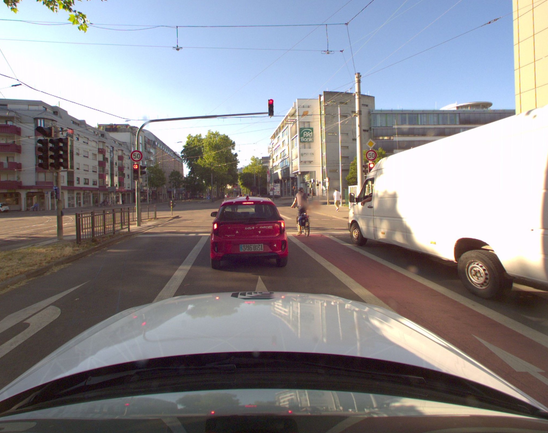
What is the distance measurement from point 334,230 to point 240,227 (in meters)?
6.72

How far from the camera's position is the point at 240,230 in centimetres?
522

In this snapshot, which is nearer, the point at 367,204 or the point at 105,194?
the point at 367,204

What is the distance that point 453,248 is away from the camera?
188 inches

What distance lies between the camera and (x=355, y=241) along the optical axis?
27.1 ft

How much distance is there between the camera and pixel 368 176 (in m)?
7.48

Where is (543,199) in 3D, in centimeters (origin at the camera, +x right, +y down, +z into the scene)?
(310, -22, 334)

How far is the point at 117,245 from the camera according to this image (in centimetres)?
787

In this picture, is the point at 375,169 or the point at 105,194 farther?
the point at 105,194

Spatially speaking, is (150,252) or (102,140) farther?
(102,140)

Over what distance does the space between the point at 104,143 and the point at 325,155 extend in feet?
168

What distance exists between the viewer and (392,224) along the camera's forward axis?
250 inches

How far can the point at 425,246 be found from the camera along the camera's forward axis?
536 centimetres

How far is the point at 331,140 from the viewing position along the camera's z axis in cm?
6210

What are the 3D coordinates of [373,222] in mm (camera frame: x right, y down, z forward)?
(2557, 127, 7159)

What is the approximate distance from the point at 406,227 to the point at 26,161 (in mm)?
52252

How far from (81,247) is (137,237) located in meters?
2.46

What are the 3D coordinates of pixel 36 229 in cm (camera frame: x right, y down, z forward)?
(-1283, 73, 1313)

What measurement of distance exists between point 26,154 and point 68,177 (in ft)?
24.5

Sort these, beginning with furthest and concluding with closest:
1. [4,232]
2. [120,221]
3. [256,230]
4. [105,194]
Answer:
[105,194]
[4,232]
[120,221]
[256,230]

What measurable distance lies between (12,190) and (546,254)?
5453 cm

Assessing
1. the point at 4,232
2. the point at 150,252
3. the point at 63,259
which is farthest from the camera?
the point at 4,232

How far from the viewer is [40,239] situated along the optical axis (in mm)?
9801
